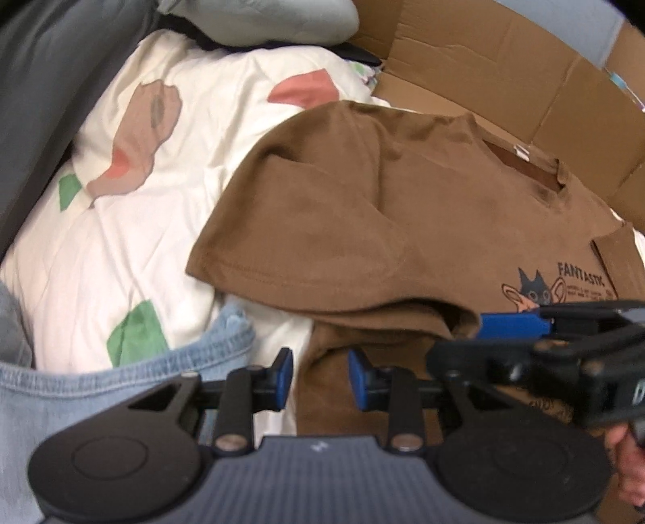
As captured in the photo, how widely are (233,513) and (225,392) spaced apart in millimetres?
49

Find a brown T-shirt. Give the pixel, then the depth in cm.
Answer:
(403,217), 24.5 cm

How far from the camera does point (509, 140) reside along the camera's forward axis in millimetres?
417

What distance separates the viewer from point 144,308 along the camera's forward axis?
7.03 inches

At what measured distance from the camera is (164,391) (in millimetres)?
87

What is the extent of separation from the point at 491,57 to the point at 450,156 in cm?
28.3

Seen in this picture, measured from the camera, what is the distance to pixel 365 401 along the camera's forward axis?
0.102m

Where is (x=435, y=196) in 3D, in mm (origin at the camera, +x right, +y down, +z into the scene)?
(110, -86, 264)

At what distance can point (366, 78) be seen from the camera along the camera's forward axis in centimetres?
34.6

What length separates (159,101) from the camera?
0.762 ft

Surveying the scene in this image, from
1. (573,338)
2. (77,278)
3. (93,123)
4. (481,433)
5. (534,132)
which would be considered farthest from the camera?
(534,132)

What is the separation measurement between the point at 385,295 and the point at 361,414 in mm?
84

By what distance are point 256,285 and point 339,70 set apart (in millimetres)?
283

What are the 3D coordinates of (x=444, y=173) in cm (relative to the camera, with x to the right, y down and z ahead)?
(13.1, -11.9, 28.1)

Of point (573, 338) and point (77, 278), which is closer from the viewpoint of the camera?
point (573, 338)

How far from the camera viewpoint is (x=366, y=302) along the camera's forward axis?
0.161 meters

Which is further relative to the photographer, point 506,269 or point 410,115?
point 410,115

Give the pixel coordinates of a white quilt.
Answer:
[169, 250]

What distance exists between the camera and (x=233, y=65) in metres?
0.242
